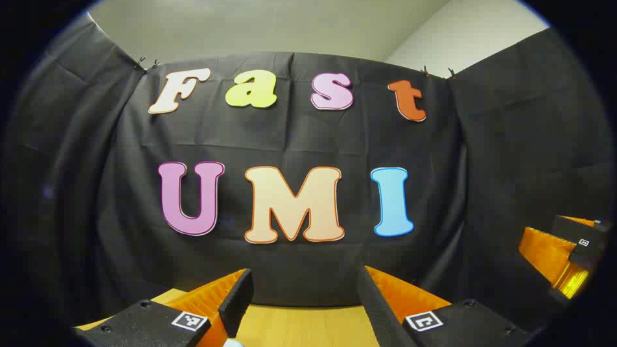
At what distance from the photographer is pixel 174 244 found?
2.192ft

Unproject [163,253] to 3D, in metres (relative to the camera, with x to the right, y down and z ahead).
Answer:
(-0.614, 0.379, 0.658)

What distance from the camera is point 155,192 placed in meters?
0.69

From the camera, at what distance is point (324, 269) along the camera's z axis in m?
0.70

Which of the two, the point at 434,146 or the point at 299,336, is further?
the point at 434,146

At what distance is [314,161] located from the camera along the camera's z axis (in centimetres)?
74.9

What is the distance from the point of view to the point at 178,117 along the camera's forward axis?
73.0 centimetres

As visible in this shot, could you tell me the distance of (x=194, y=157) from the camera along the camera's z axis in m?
0.72

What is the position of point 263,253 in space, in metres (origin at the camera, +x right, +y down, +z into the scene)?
(-0.165, 0.333, 0.693)

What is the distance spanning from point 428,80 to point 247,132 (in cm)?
93.0

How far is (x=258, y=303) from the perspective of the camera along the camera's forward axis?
2.187 ft

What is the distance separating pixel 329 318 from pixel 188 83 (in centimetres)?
127.2

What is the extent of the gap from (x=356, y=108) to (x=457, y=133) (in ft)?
1.75

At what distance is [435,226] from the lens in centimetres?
74.6

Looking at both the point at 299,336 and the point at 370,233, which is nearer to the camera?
the point at 299,336

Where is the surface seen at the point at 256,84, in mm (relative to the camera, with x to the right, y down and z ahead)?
(-215, -422, 773)

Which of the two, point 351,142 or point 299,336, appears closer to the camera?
point 299,336

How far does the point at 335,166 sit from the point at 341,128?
0.17 metres

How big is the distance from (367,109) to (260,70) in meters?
0.49

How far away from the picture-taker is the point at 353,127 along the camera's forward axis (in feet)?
2.56

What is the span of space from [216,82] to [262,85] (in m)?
0.21
